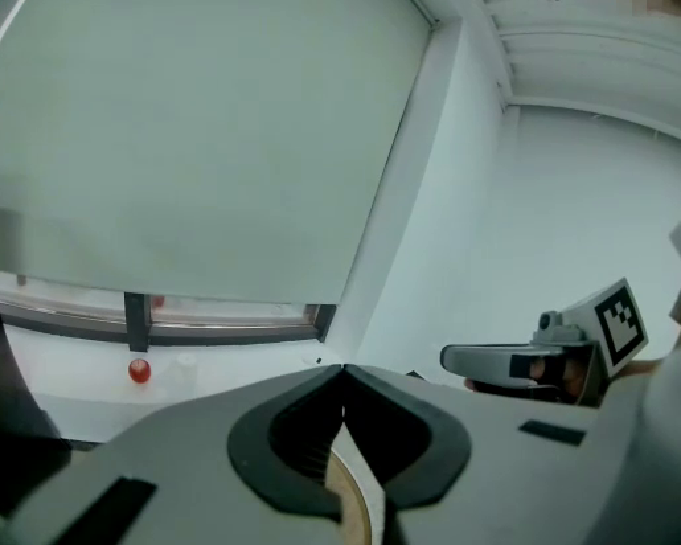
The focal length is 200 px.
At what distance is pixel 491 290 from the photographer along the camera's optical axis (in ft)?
4.41

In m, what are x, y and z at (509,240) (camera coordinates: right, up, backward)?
(1.313, 0.249, -1.264)

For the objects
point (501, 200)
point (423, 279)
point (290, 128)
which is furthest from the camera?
point (501, 200)

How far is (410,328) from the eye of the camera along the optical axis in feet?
3.98

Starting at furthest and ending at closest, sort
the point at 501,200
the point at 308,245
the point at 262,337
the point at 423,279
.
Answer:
1. the point at 501,200
2. the point at 423,279
3. the point at 262,337
4. the point at 308,245

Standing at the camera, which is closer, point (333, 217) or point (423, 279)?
point (333, 217)

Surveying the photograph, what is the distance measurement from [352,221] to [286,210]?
32.3 centimetres

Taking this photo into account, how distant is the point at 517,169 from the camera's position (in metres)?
1.20

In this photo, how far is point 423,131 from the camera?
773mm

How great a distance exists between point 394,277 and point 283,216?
1.799 ft

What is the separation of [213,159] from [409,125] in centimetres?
89.1

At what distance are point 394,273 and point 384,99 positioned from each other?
2.715ft

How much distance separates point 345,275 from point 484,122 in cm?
141.7

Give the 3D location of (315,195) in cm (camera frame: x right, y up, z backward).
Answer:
(-9.9, 30.5, -75.1)

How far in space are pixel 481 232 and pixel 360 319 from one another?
1284 millimetres

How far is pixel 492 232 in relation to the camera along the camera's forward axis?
1.36m

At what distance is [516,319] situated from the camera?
1.19 meters

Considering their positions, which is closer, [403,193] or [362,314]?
[403,193]

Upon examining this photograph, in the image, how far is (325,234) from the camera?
2.771ft

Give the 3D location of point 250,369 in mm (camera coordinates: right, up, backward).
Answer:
(-382, -414, -763)

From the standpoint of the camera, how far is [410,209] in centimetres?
81.2

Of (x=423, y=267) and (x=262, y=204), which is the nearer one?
(x=262, y=204)

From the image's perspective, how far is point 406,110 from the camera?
2.764 ft
